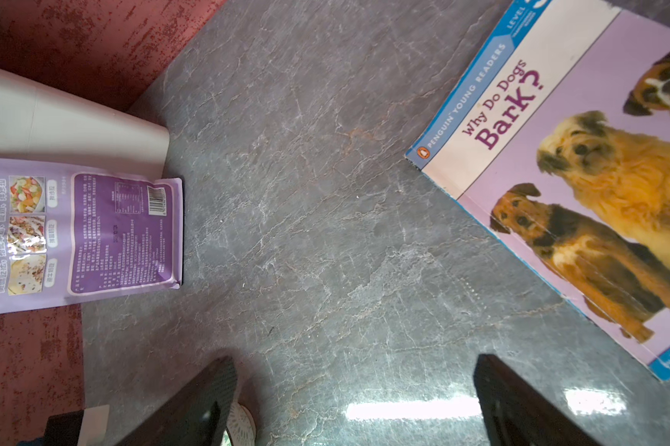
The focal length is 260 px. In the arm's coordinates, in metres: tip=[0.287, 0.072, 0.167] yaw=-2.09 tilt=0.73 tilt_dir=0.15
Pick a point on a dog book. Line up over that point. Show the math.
Dog book: at (571, 142)
Going straight down, the gripper lands at: (437, 300)
Offset right in the picture ≈ 0.097 m
Offset up in the picture ≈ 0.114 m
Picture right, in the arm's axes = (cos(yaw), sin(yaw)) = (cos(-2.09), sin(-2.09)) = (-0.496, -0.868)
Picture up, in the arm's axes = (-sin(yaw), cos(yaw)) = (0.868, -0.496)
Move = offset right × picture right + offset up × picture up = 0.097 × (-0.496, -0.868) + 0.114 × (0.868, -0.496) = (0.051, -0.141) m
New position = tip + move = (0.287, 0.072) + (0.051, -0.141) = (0.338, -0.069) m
Length of the move = √(0.051² + (-0.141)²) = 0.150 m
Lined up before the move (within 0.02 m)? 0.150 ≥ 0.02, so no
